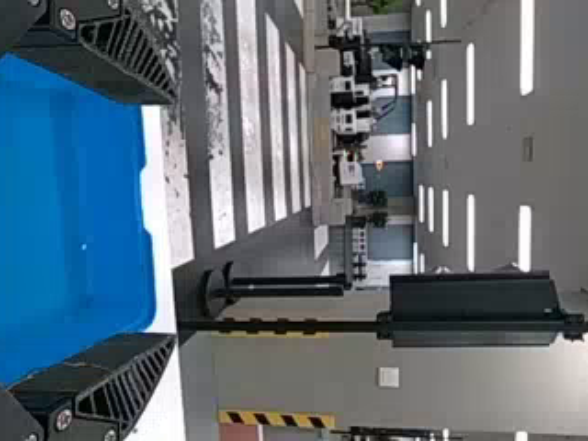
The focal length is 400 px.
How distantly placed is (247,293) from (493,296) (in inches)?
60.64

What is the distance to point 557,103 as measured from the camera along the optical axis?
3319 millimetres

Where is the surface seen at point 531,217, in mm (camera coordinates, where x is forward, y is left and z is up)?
(3906, -2449, 28)

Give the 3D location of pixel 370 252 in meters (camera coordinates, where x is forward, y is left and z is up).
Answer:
(11.287, -2.204, -0.923)

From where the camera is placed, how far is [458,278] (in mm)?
1741

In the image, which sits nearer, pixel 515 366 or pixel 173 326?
pixel 173 326

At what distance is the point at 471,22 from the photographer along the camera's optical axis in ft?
20.054

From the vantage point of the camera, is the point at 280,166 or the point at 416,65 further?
the point at 416,65

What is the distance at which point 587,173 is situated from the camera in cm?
286.7

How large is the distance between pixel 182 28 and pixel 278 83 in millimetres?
2339

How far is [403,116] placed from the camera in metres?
10.873

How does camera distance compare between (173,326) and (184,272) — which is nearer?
(173,326)

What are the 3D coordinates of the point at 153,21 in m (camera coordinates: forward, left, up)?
(2.021, 0.696, 0.997)

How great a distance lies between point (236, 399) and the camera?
2.709 metres

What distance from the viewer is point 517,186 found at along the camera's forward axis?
432.5 centimetres

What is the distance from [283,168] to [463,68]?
408.4 cm

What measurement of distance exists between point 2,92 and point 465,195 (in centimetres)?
705.5

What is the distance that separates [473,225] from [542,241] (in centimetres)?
248.7

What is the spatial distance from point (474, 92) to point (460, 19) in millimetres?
1681

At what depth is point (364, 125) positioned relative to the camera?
10.063 m

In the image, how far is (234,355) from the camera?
8.824 feet

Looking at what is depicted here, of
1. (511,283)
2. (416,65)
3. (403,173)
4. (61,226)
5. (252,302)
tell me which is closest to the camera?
(61,226)

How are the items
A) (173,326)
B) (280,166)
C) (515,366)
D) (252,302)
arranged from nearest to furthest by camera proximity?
(173,326)
(515,366)
(252,302)
(280,166)
